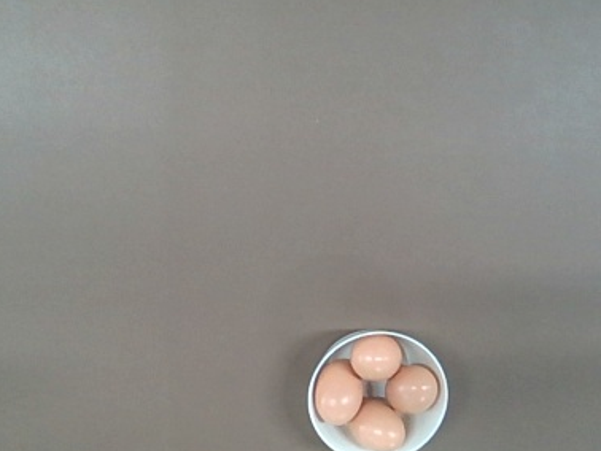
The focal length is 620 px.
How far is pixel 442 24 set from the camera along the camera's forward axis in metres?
0.527

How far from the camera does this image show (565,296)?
561mm

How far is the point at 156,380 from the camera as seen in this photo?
1.795 ft

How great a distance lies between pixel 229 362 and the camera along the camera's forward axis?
0.549 meters

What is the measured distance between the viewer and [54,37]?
50.9 cm

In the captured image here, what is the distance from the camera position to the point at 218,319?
544mm

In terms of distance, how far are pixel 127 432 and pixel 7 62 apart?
0.341 meters

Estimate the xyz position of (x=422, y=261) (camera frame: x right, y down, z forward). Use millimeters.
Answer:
(107, 32, 549)

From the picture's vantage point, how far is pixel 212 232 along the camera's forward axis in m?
0.535

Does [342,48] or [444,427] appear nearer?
[342,48]

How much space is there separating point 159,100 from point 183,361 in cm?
22.9

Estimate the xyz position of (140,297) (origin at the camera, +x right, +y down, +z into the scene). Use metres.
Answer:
(-0.142, 0.064, 0.538)

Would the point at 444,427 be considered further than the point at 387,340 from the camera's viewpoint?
Yes

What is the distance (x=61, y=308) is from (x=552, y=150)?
1.484 ft

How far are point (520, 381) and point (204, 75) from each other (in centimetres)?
39.5

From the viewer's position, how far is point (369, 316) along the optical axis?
55.2 centimetres

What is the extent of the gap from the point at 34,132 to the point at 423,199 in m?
0.338

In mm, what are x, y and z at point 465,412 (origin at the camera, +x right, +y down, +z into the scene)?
(153, 174, 568)

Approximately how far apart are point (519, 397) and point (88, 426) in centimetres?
40.0

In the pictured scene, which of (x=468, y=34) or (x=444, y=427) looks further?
(x=444, y=427)

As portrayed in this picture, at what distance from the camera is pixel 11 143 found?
0.516 m
